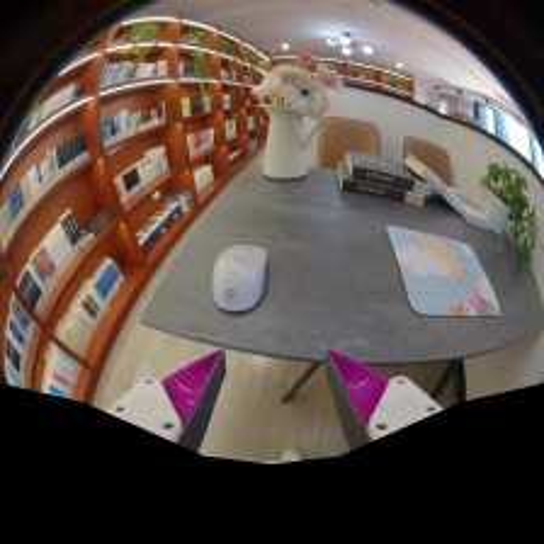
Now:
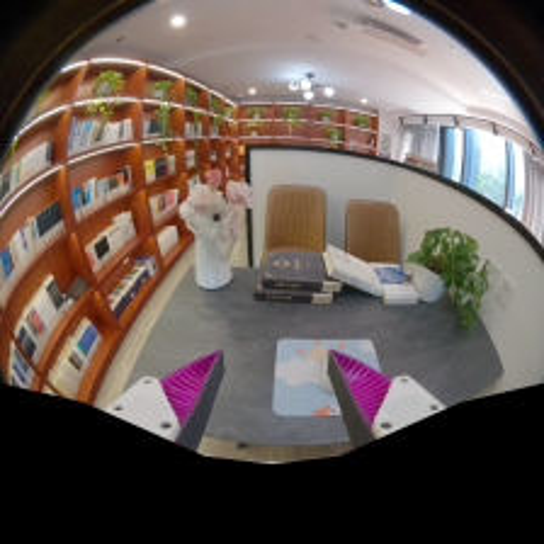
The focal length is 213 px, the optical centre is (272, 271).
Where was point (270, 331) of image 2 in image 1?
[373, 218]
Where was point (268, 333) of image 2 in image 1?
[371, 220]
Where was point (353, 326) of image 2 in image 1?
[450, 230]
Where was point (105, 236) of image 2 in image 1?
[135, 168]
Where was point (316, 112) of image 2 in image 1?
[352, 70]
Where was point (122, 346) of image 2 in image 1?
[148, 286]
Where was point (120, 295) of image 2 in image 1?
[148, 231]
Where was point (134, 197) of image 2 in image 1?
[169, 131]
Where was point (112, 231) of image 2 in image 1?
[144, 164]
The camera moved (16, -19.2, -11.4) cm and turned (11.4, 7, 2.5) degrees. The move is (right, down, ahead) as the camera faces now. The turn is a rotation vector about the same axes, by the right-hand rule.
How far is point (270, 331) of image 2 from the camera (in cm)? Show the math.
Same point in image 1: (373, 218)
Lens distortion: too large to triangulate
Depth by eye ≈ 54.2 cm
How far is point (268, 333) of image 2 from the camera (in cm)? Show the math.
Same point in image 1: (371, 220)
Lens distortion: too large to triangulate
Depth by eye ≈ 53.5 cm
